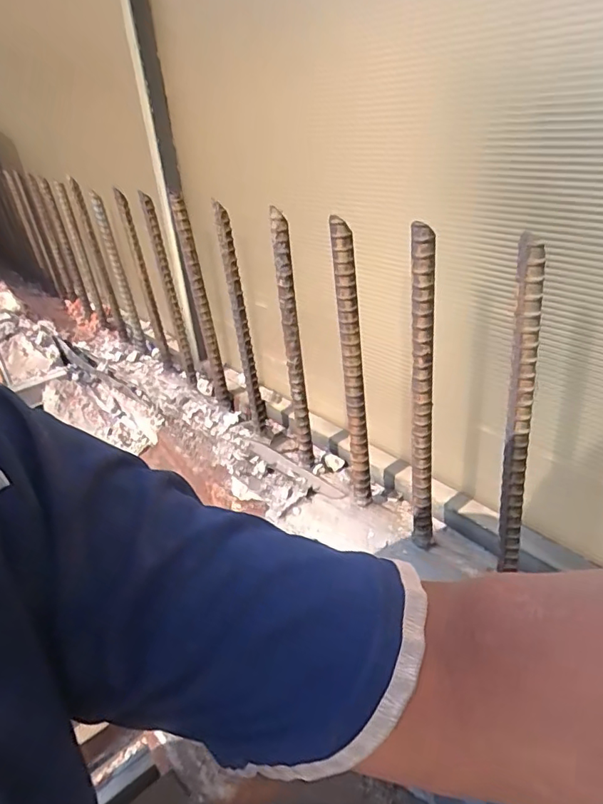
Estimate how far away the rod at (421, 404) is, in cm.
50.1
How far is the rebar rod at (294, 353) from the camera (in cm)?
64.6
